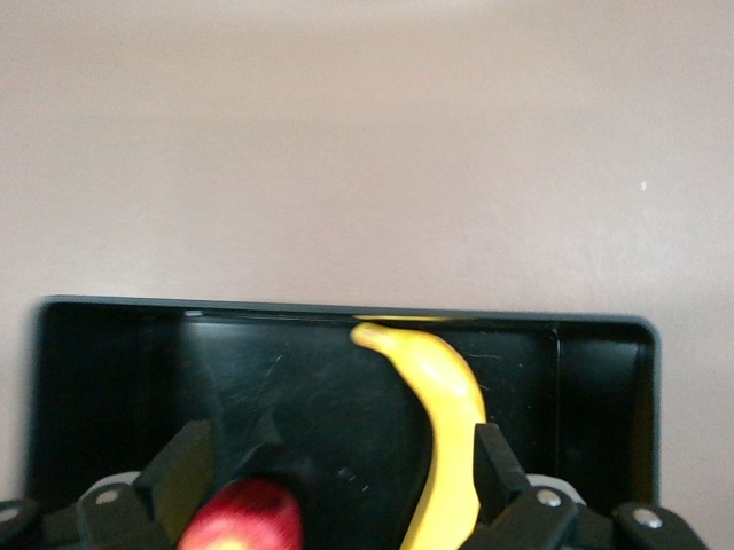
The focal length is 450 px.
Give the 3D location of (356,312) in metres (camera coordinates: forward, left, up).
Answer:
(0.243, 0.008, -0.018)

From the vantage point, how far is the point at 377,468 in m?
0.315

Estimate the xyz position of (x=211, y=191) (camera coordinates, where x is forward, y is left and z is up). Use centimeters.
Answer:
(33.0, 11.8, 6.5)

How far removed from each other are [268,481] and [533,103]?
0.335 meters

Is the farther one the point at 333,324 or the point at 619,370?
the point at 333,324

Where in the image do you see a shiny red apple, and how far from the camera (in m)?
(247, 518), 0.256 m

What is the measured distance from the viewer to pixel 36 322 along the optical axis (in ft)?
0.752

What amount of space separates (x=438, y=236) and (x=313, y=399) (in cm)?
14.8

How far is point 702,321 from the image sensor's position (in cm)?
31.5

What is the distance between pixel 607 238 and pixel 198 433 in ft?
0.980

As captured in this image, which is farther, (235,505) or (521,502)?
(235,505)

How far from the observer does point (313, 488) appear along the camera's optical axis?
315 mm

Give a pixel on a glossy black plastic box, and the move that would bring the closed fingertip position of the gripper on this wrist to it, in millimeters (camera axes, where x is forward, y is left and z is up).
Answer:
(126, 378), offset (135, 155, -5)

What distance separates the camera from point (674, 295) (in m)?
0.316

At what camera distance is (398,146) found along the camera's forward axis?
1.075 ft

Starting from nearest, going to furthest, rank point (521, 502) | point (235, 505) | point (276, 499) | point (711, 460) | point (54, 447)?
point (521, 502) → point (54, 447) → point (235, 505) → point (276, 499) → point (711, 460)

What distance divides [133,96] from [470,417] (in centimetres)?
33.8

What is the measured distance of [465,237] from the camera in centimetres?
32.3

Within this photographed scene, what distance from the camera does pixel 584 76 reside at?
327mm
